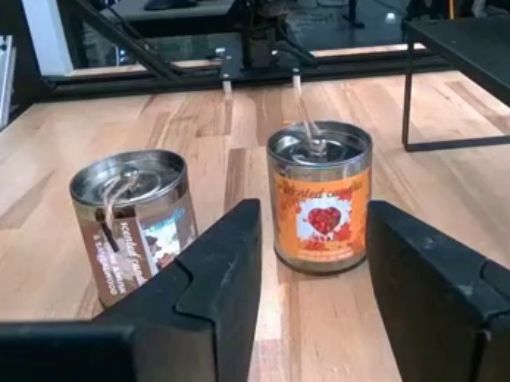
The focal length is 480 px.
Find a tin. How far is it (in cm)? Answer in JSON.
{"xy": [135, 237], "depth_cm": 28.9}
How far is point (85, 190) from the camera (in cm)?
30.8
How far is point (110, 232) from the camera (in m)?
0.285
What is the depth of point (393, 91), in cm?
71.8
